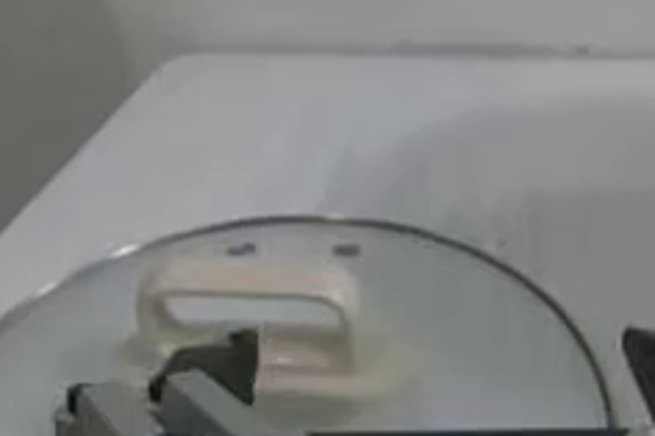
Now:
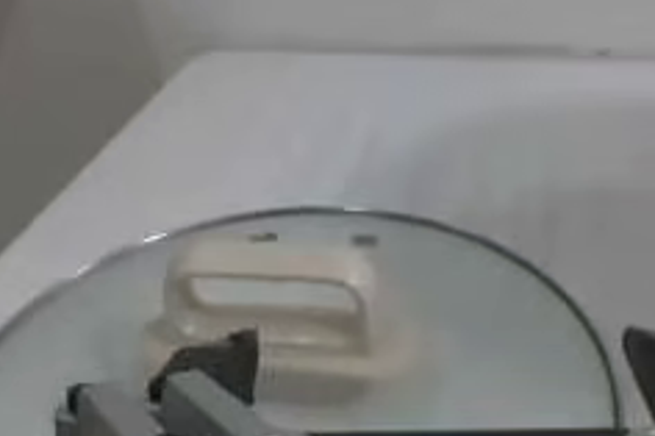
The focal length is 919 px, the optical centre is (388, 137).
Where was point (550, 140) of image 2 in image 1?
[534, 143]
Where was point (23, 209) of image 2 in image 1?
out of view
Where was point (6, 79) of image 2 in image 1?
out of view
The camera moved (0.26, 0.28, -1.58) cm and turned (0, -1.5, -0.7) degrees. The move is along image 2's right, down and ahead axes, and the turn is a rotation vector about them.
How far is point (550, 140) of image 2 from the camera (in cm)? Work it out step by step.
Same point in image 1: (534, 143)
Lens distortion: small
Without the rotation = (534, 143) rotated by (0, 1.5, 0.7) degrees = (559, 145)
Parallax in x = 559 - 550 = 9 px, too small to triangulate
Depth by eye: about 60.6 cm
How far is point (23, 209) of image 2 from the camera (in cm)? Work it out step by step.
Same point in image 1: out of view, so can't triangulate
Depth by eye: about 90.3 cm
